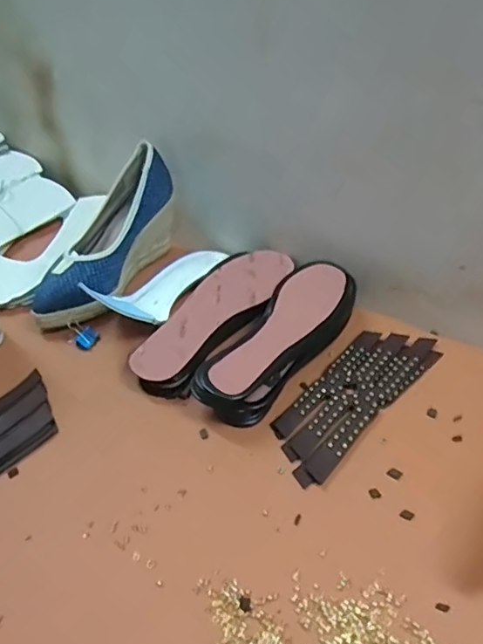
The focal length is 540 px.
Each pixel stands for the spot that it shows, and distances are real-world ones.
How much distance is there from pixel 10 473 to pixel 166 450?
0.137 meters

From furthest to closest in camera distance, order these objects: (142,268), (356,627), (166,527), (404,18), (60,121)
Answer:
(60,121), (142,268), (404,18), (166,527), (356,627)

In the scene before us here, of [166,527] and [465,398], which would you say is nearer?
[166,527]

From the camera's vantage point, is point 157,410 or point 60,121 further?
point 60,121

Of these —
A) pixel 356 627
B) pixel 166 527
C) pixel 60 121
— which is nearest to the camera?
pixel 356 627

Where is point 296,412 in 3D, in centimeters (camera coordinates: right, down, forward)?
(5.2, 8.7, 50.5)

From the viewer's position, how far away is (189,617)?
0.358m

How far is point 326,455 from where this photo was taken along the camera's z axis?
46.7cm

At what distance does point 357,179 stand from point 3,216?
0.454 metres

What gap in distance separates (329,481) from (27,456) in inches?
10.65

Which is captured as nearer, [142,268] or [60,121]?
[142,268]

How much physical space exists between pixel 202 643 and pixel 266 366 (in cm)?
23.9

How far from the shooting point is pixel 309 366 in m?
0.556

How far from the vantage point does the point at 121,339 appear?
60.2 cm

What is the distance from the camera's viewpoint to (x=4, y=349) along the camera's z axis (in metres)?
0.588

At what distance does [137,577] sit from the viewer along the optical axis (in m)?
0.383

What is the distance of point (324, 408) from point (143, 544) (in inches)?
8.10

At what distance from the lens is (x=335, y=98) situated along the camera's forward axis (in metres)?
0.538

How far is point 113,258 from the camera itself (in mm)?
618

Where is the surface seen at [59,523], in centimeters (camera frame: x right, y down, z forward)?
(-14.7, 16.4, 41.9)

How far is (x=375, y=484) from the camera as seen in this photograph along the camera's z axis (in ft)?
1.459

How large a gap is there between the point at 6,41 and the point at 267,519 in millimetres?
660

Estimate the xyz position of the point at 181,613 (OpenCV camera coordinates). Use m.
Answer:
(-0.042, 0.208, 0.360)
